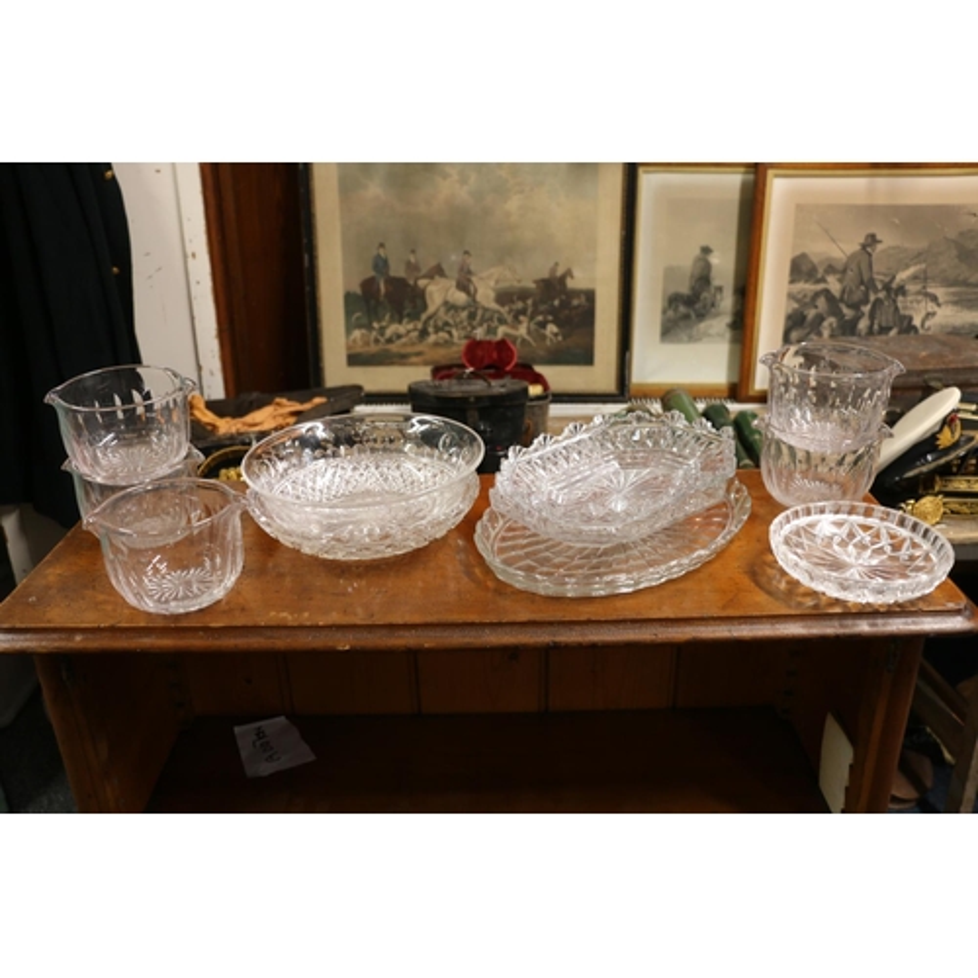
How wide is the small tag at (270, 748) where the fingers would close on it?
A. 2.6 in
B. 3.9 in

B.

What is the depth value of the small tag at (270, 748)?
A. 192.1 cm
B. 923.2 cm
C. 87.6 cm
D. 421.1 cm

A.

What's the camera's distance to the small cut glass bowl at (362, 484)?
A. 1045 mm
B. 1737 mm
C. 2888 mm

B.

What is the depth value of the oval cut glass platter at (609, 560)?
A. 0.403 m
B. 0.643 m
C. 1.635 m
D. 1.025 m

C.

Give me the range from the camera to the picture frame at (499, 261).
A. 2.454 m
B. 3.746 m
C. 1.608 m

A.

